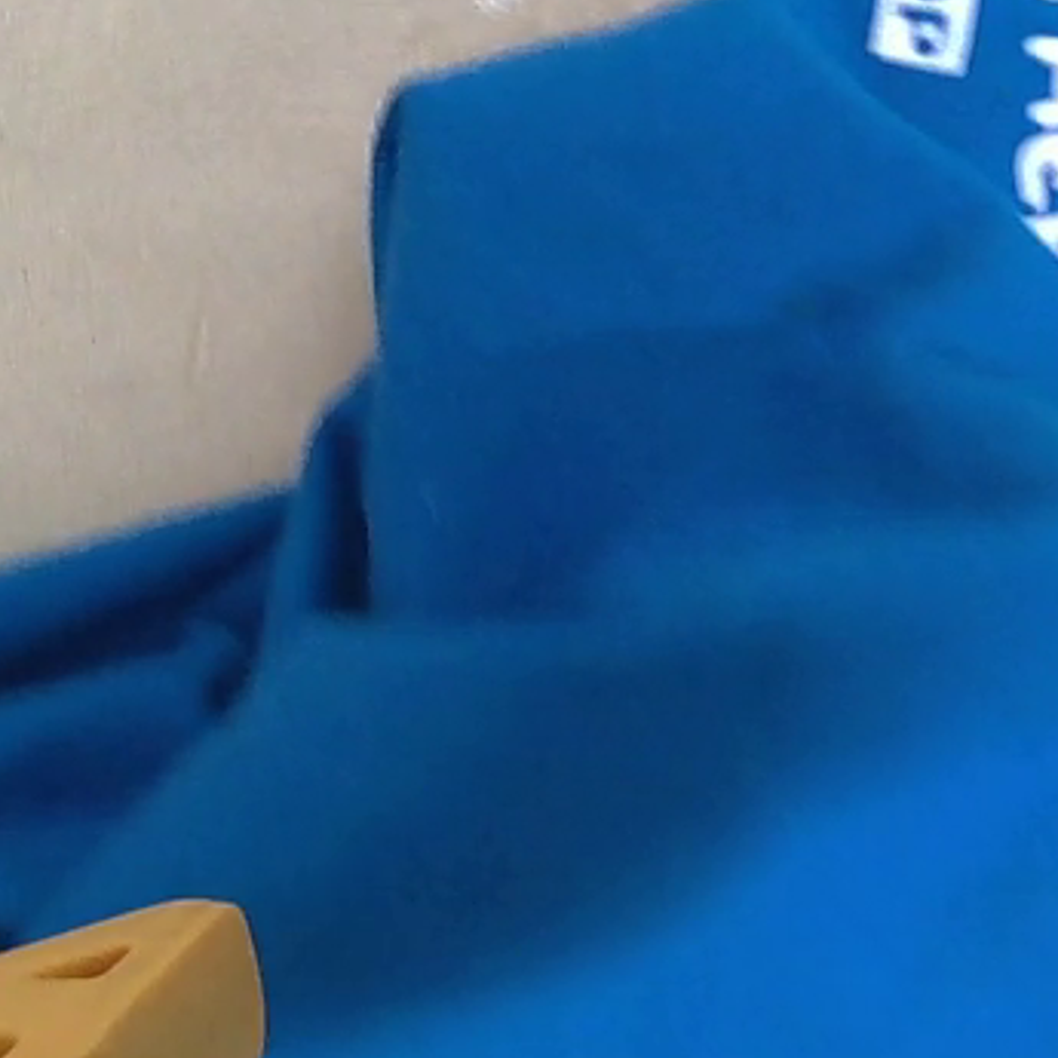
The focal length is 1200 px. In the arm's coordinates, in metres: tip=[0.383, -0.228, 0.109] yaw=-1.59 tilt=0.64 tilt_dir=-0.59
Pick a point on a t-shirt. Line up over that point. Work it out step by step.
T-shirt: pixel (728, 670)
Spot straight below the gripper: (541, 852)
Error right in the image ≈ 0.020 m
Error up in the image ≈ 0.018 m
Image right, in the arm's axes = (cos(yaw), sin(yaw)) = (cos(-1.59), sin(-1.59)) = (-0.019, -1.000)
Image up, in the arm's axes = (-sin(yaw), cos(yaw)) = (1.000, -0.019)
Move = error right × image right + error up × image up = 0.020 × (-0.019, -1.000) + 0.018 × (1.000, -0.019) = (0.018, -0.020) m
Target = tip + move = (0.383, -0.228) + (0.018, -0.020) = (0.401, -0.248) m
Distance to move = √(0.018² + (-0.020)²) = 0.027 m
Lined up before moving (within 0.02 m)? 0.027 ≥ 0.02, so no
